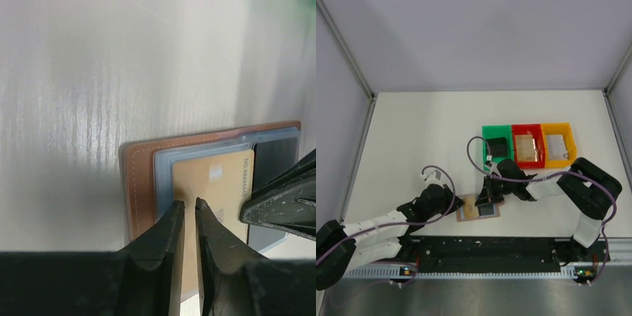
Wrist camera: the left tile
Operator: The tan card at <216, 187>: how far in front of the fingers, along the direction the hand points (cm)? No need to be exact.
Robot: 2cm along the approach axis.
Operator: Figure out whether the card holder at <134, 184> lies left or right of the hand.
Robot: left
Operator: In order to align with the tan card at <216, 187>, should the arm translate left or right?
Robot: Right.
